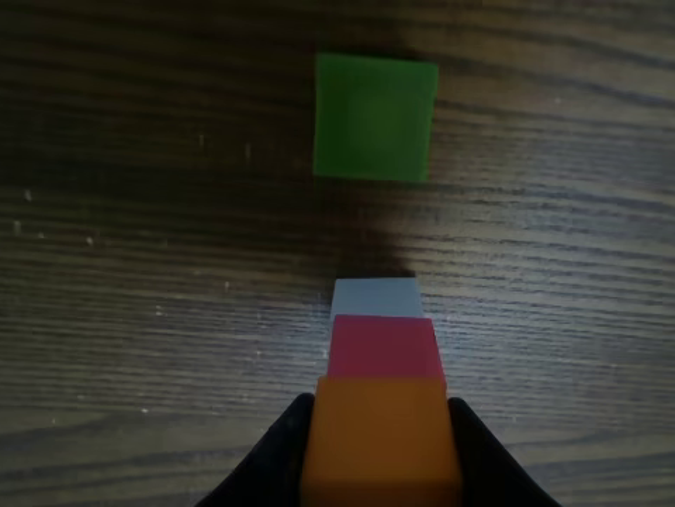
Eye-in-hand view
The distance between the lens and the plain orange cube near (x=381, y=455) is 0.07 meters.
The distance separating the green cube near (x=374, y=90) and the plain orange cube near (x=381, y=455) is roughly 0.07 meters.
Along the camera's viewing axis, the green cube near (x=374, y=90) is 0.10 meters out.
